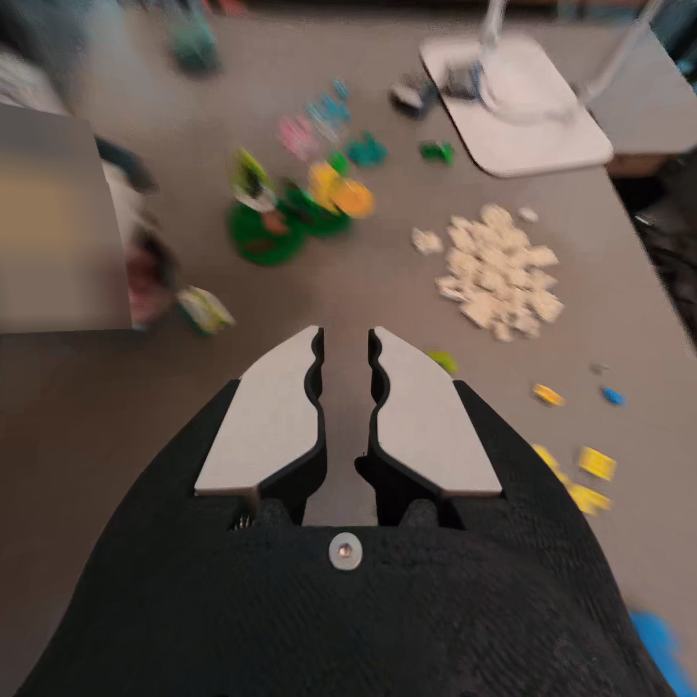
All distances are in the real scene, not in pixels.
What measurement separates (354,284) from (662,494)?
0.28 m

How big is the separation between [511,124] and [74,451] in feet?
1.71

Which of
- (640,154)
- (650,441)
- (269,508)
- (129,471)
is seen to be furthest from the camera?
(640,154)

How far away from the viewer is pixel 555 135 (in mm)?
334

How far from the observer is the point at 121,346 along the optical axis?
23.3cm

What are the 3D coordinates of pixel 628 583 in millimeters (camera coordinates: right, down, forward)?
(183, 153, 191)

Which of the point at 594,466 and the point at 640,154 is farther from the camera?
the point at 640,154

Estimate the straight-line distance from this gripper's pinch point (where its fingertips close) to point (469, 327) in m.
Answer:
0.15

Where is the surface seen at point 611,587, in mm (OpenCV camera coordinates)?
(44, 40, 49)

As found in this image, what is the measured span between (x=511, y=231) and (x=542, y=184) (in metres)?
0.08

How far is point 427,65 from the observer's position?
14.39 inches

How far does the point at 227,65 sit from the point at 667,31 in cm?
276.2

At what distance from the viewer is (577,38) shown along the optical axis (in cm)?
40.8

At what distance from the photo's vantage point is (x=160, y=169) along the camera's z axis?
0.967ft

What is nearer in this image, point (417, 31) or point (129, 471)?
point (129, 471)

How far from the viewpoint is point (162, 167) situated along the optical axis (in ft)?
0.97

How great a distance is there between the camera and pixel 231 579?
0.05 metres

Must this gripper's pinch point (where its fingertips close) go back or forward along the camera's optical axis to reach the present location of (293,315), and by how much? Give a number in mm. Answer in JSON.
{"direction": "forward", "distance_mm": 105}

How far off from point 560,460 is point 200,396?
0.27 meters

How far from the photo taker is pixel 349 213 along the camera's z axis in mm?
251

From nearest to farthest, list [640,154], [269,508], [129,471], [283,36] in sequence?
[269,508], [129,471], [640,154], [283,36]

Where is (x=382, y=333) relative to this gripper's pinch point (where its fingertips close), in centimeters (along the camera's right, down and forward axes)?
(1.4, 0.2, -2.5)

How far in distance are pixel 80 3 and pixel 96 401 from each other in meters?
0.54

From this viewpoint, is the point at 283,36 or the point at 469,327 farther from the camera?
the point at 283,36

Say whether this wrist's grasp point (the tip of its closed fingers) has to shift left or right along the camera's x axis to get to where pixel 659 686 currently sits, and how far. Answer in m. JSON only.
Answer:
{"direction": "right", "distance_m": 0.043}

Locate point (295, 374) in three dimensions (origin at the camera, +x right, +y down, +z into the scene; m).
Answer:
(-0.018, 0.009, 0.097)

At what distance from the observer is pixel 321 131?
32.3 centimetres
